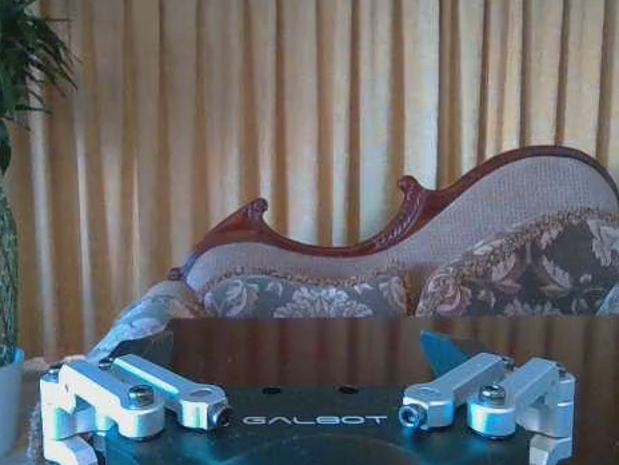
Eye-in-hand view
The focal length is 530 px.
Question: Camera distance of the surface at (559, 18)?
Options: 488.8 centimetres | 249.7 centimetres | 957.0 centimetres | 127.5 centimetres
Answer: 249.7 centimetres

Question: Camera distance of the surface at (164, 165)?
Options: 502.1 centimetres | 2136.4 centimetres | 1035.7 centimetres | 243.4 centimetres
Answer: 243.4 centimetres

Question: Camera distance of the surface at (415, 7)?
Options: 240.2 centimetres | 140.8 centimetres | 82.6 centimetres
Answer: 240.2 centimetres

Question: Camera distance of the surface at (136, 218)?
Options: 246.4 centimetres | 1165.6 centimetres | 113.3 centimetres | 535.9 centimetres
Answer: 246.4 centimetres

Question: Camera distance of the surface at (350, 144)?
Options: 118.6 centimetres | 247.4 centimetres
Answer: 247.4 centimetres

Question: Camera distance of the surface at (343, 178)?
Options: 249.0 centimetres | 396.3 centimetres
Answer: 249.0 centimetres

